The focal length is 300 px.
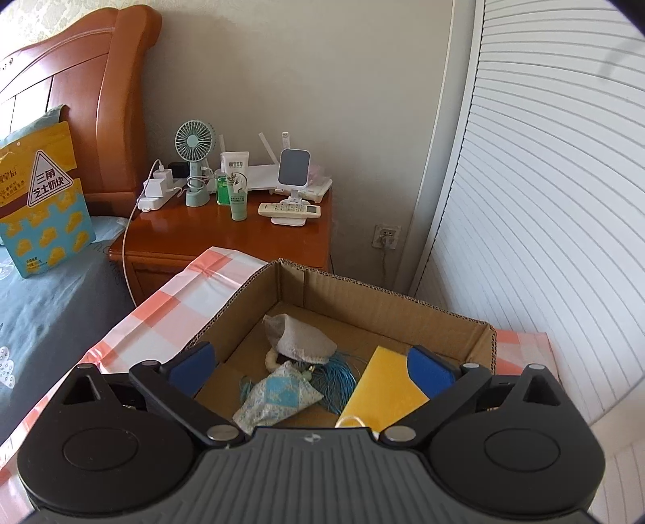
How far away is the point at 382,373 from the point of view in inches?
9.90

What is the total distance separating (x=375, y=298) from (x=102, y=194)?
2.498 ft

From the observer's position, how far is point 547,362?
1.007 feet

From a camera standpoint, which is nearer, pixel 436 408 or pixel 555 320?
pixel 436 408

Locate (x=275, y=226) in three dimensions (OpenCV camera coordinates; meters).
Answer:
(-0.079, -0.106, 0.631)

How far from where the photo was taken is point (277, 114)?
74.0cm

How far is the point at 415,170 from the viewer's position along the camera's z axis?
0.81 m

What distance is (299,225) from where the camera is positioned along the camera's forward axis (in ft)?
2.09

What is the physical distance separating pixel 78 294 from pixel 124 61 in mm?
575

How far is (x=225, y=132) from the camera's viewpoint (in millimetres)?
773

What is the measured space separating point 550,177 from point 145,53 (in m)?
0.92

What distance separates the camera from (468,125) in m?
0.63

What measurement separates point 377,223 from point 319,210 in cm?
35.5

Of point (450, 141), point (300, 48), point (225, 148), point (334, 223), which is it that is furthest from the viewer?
point (334, 223)

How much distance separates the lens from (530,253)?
0.41 m

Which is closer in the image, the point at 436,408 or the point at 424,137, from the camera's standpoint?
the point at 436,408

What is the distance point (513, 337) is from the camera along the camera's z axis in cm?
36.1

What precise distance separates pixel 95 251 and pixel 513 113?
37.43 inches

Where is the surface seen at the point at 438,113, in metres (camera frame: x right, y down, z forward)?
(0.346, -0.450, 0.685)

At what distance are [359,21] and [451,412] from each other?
85.2cm

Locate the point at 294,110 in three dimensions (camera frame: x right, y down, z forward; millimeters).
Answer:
(-50, -453, 731)

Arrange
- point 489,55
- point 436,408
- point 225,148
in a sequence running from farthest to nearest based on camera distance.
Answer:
point 225,148
point 489,55
point 436,408

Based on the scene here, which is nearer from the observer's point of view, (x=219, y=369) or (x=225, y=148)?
(x=219, y=369)
